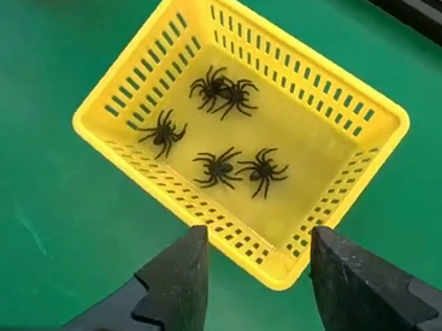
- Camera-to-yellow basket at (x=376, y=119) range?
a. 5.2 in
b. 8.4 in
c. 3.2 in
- b.
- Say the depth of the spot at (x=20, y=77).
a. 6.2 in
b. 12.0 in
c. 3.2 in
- b.
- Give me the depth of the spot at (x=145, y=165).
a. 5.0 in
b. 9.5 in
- b.
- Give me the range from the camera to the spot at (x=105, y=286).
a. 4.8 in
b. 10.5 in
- b.
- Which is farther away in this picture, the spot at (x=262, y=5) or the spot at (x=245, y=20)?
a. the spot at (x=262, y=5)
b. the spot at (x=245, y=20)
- a.
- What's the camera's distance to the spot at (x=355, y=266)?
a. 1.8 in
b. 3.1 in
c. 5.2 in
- b.
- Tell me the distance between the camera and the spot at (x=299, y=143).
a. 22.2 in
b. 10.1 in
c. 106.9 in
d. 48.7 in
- b.
